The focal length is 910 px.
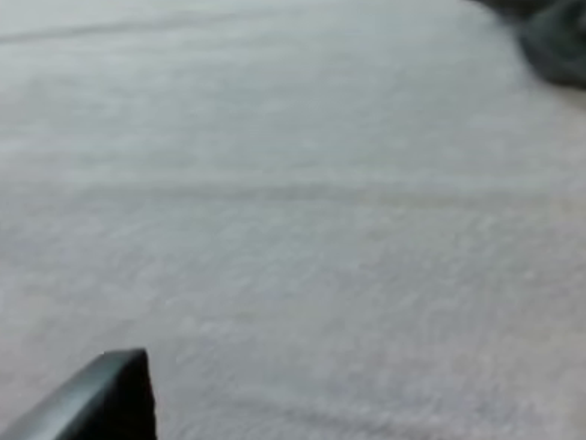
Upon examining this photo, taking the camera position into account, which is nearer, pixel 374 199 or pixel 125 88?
pixel 374 199

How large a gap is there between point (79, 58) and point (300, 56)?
26.6cm

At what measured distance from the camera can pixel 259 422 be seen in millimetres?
512

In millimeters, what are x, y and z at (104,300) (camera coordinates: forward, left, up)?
(631, 126, -54)

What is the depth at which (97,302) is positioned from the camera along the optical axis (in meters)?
0.633

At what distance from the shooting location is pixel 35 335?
0.639 m

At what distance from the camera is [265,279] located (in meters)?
0.573

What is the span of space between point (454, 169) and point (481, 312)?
0.110 m

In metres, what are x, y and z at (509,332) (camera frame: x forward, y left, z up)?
(0.480, -0.114, -0.059)

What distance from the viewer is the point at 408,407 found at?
477mm

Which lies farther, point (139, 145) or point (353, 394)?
point (139, 145)

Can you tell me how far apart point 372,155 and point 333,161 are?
0.090 feet

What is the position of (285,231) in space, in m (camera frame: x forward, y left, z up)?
(0.590, 0.005, -0.007)

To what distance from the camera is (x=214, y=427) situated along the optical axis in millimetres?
522

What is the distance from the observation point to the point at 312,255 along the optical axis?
0.568m

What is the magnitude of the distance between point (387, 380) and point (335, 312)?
5.9cm

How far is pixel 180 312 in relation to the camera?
0.589 m

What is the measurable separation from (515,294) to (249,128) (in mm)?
260

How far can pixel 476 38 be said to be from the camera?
2.112 ft

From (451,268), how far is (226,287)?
0.484 ft
